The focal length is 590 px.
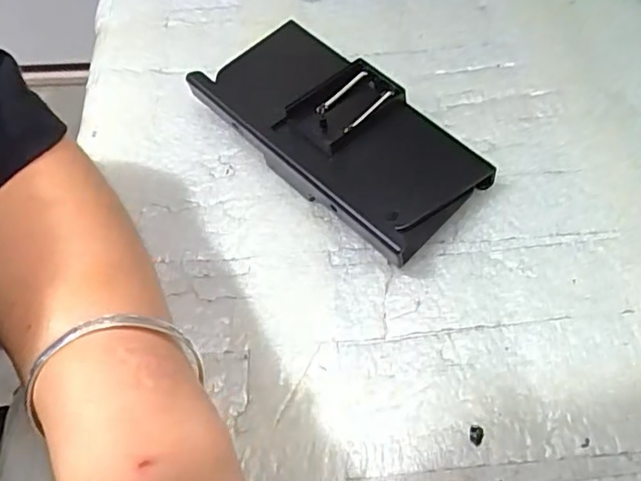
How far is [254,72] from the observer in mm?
362

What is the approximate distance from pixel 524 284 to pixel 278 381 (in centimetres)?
13.0

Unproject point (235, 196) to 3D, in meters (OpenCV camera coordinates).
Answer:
(-0.047, -0.024, 0.326)

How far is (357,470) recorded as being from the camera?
0.245m

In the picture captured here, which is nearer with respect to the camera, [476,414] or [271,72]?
[476,414]

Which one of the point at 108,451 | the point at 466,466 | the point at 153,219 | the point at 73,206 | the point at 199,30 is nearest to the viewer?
the point at 108,451

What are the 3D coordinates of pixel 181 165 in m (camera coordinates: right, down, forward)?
(-0.079, -0.043, 0.337)

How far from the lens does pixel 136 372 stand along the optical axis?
0.585 feet

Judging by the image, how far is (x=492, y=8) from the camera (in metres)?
0.416

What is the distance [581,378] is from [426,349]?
0.069 metres

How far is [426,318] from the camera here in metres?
0.281

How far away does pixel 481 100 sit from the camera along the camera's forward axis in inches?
14.45

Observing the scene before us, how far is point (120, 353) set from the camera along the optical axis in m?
0.181

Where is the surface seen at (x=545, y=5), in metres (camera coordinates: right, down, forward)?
(0.158, -0.165, 0.415)

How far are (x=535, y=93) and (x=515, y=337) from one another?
171mm

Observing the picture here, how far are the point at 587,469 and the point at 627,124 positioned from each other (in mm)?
208

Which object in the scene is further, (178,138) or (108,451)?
(178,138)

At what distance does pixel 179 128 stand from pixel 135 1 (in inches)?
5.45

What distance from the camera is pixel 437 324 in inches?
10.99

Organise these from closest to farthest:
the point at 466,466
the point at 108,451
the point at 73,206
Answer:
the point at 108,451 < the point at 73,206 < the point at 466,466

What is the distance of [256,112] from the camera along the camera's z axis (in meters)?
0.341

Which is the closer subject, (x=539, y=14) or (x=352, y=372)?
(x=352, y=372)
